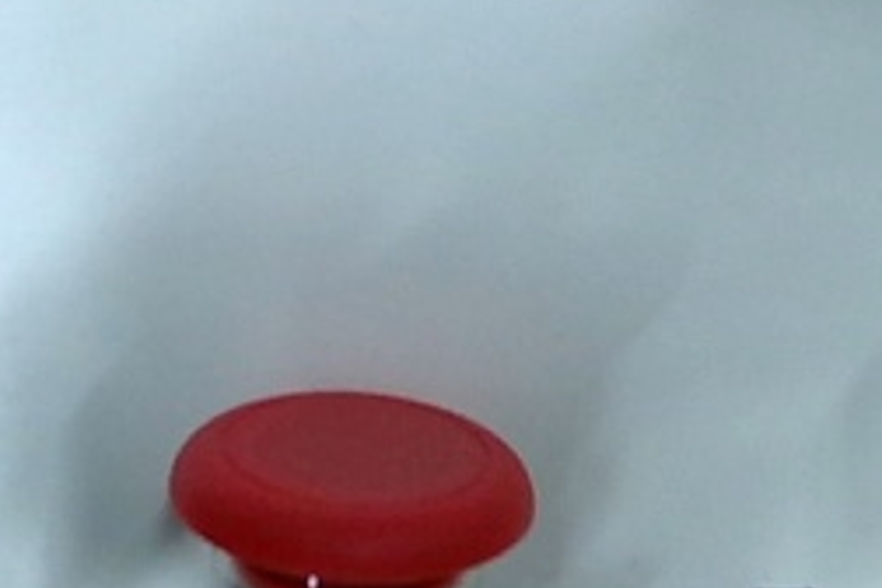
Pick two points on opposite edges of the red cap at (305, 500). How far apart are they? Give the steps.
Real size ≈ 4.9 cm
Edge pixels: (173, 500), (533, 500)
Size in the image = 533 − 173 = 360 px
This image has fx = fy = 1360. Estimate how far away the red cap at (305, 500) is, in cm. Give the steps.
Distance from the camera = focal length × real size / size in the image = 1360 × 4.9 / 360 = 18.5 cm
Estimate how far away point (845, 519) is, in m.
0.218
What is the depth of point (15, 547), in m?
0.214
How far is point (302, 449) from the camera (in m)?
0.190
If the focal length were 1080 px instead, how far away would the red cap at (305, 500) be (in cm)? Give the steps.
Distance from the camera = focal length × real size / size in the image = 1080 × 4.9 / 360 = 14.7 cm
